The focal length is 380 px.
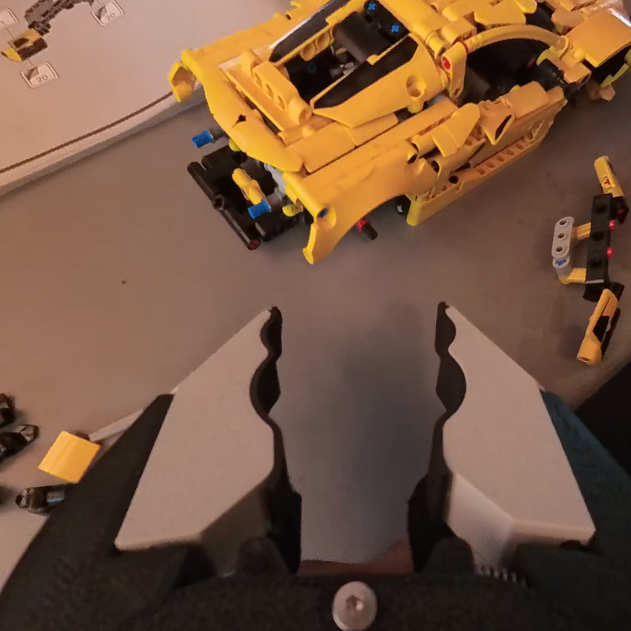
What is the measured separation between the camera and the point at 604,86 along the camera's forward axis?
0.225 meters

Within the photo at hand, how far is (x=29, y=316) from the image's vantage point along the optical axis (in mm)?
195

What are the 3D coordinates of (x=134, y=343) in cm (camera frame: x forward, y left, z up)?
(18.7, 8.1, -1.5)

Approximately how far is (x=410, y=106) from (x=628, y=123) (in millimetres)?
173

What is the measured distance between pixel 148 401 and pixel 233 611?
14.2cm

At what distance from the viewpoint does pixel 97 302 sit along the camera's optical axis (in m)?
0.196

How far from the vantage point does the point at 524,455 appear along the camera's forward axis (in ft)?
0.224

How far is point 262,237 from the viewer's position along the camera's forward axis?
0.625ft

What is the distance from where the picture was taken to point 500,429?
0.075 metres

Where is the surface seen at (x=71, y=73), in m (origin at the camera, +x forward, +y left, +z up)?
(0.246, 0.134, 0.134)

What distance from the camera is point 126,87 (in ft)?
0.790

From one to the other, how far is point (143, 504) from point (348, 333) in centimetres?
12.6

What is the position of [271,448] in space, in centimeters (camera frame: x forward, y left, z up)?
(7.7, 0.8, -2.8)

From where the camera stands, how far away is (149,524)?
0.212 ft

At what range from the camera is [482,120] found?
175 millimetres

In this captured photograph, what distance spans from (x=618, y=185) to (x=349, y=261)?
141 mm
